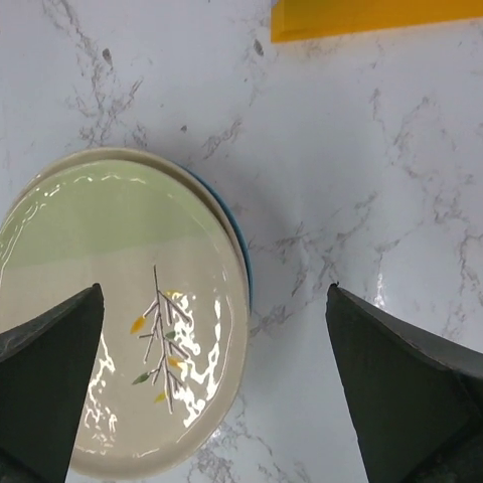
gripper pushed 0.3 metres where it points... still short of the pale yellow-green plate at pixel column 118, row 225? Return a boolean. false
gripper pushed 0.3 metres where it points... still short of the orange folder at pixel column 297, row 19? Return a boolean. false
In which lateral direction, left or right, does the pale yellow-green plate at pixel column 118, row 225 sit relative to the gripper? Confirmed: left.
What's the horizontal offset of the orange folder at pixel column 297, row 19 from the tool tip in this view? Around 2 inches to the right.
